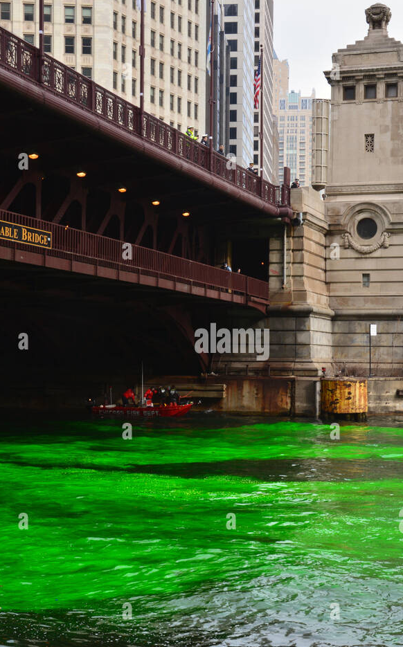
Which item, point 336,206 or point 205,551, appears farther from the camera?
point 336,206

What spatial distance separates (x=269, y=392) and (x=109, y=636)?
32.0 meters

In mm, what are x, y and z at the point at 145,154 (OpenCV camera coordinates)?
(-1818, -5452, 29082)

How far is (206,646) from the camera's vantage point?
9098mm

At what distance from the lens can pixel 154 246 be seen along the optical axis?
1399 inches

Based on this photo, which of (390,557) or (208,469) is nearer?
(390,557)

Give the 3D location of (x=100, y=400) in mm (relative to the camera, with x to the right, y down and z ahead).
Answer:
(-4923, 3736, 43020)

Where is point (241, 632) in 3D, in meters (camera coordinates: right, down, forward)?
(0.44, 3.43, 9.65)

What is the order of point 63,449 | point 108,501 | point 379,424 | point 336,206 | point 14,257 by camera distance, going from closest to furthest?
point 108,501
point 14,257
point 63,449
point 379,424
point 336,206

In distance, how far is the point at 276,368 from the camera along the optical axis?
1678 inches

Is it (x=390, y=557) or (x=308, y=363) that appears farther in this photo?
(x=308, y=363)

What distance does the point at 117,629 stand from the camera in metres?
9.69

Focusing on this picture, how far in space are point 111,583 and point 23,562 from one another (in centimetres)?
200

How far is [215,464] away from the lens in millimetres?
25511

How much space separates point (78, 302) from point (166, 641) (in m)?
27.3

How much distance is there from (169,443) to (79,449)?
3.51m

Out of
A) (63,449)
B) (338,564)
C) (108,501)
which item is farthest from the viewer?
(63,449)

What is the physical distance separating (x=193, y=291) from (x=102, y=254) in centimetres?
652

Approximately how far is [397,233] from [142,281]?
65.7 feet

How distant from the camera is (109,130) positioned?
26.5 meters

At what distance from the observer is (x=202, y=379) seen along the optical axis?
42189 mm

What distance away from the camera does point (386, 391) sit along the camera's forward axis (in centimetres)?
4179

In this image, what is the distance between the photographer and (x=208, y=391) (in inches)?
1648
